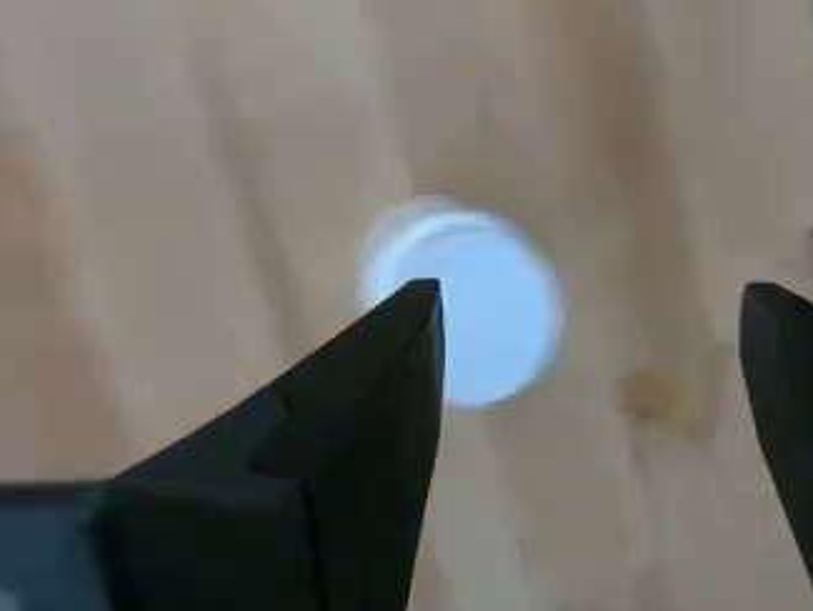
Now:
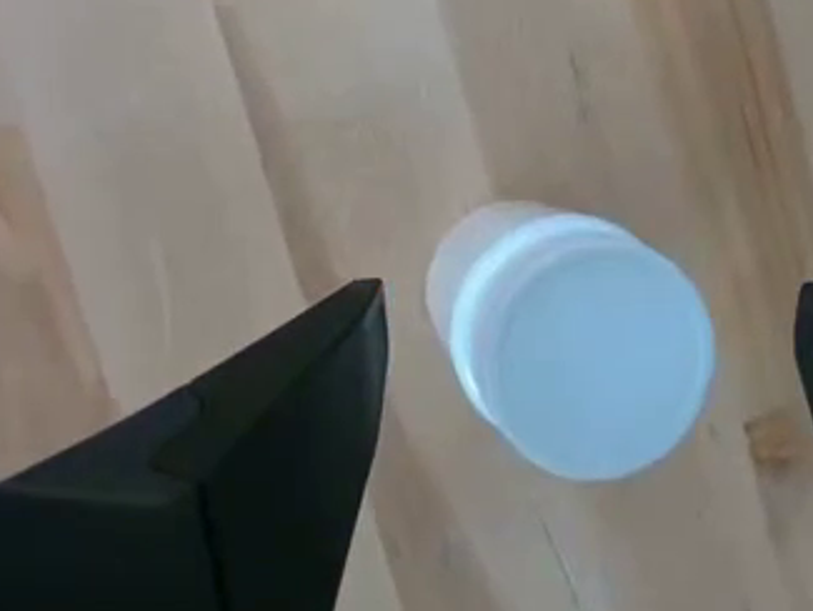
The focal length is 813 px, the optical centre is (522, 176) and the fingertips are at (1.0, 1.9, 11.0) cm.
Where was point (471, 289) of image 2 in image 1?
[384, 265]
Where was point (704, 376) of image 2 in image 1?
[558, 337]
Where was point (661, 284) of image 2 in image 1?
[518, 265]
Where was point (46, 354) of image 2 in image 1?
[44, 316]
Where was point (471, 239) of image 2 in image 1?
[390, 226]
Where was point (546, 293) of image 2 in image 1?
[440, 269]
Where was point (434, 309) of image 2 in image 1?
[362, 282]
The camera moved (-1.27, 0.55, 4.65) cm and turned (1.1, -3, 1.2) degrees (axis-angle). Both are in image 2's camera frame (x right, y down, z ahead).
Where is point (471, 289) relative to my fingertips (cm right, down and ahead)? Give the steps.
Same point in image 1: (384, 265)
Lens distortion: small
Corrected for the turn = (384, 265) rotated by (-1.1, 3, -1.2) degrees = (429, 283)
Parallax in x = 429 - 471 = -42 px
Pixels from centre = 429 - 522 = -93 px
Depth = (focal length × move right - pixels from centre × move ahead) / parallax = (813 × (-1.27) - (-93) × 4.65) / (-42) = (-1032.51 - (-432.45)) / (-42) = -600.06 / (-42) = 14.3 cm
Right of the camera = (x - centre x) × depth / focal length = (471 - 522) × 14.3 / 813 = -0.9 cm
Down from the camera = (y - centre y) × depth / focal length = (289 - 176) × 14.3 / 813 = 2.0 cm
Offset = (right, down, depth) - fingertips = (-0.9, 2.0, 14.3) - (1.0, 1.9, 11.0) = (-1.9, 0.1, 3.3) cm
Between the fingers? no
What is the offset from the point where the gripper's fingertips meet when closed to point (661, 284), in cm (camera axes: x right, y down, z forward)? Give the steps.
Same point in image 1: (518, 265)
Lens distortion: small
Corrected for the turn = (518, 265) rotated by (-1.1, 3, -1.2) degrees = (563, 281)
Parallax in x = 563 - 661 = -98 px
Pixels from centre = 563 - 522 = 41 px
Depth = (focal length × move right - pixels from centre × move ahead) / parallax = (813 × (-1.27) - 41 × 4.65) / (-98) = (-1032.51 - 190.65) / (-98) = -1223.16 / (-98) = 12.5 cm
Right of the camera = (x - centre x) × depth / focal length = (661 - 522) × 12.5 / 813 = 2.1 cm
Down from the camera = (y - centre y) × depth / focal length = (284 - 176) × 12.5 / 813 = 1.7 cm
Offset = (right, down, depth) - fingertips = (2.1, 1.7, 12.5) - (1.0, 1.9, 11.0) = (1.1, -0.2, 1.5) cm
Between the fingers? maybe
